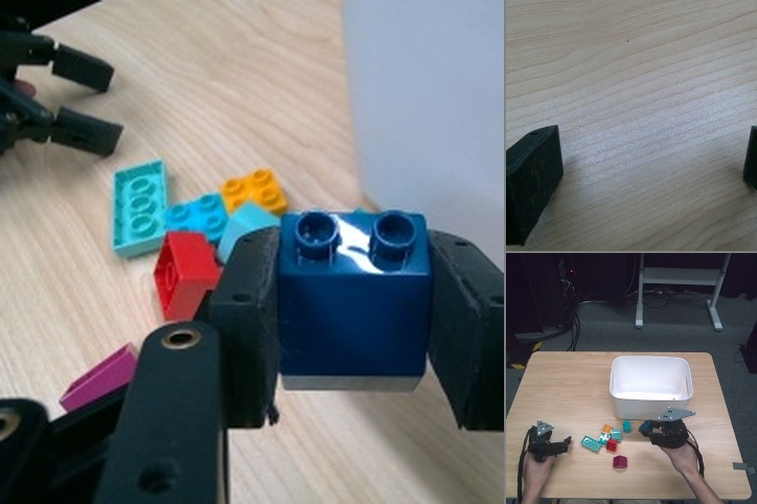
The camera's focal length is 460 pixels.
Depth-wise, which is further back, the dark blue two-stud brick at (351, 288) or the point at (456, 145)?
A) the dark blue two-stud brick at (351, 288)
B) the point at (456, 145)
B) the point at (456, 145)
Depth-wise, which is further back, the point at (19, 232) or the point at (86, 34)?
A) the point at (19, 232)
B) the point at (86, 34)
B) the point at (86, 34)
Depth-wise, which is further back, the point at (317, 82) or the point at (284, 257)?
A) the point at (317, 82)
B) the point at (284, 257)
A) the point at (317, 82)
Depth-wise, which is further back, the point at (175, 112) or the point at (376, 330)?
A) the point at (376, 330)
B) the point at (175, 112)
B) the point at (175, 112)
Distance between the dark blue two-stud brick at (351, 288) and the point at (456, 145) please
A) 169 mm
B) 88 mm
B) 88 mm
